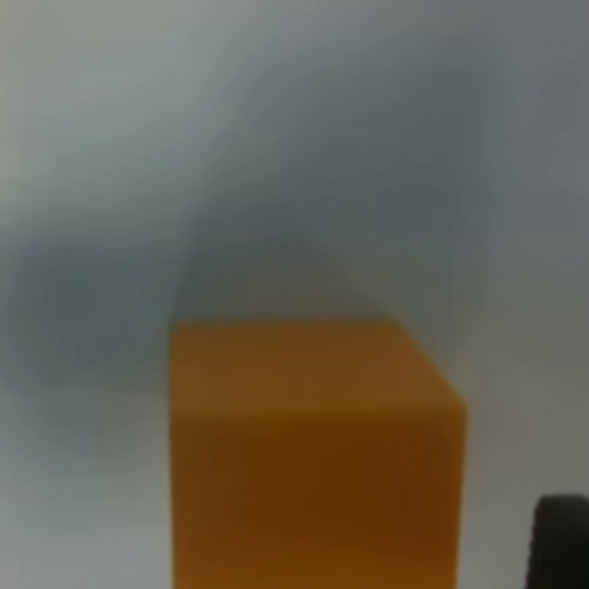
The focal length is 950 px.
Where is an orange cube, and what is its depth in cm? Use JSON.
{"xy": [312, 490], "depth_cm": 12.9}
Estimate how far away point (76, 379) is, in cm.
16.7
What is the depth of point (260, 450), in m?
0.128
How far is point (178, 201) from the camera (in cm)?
15.9
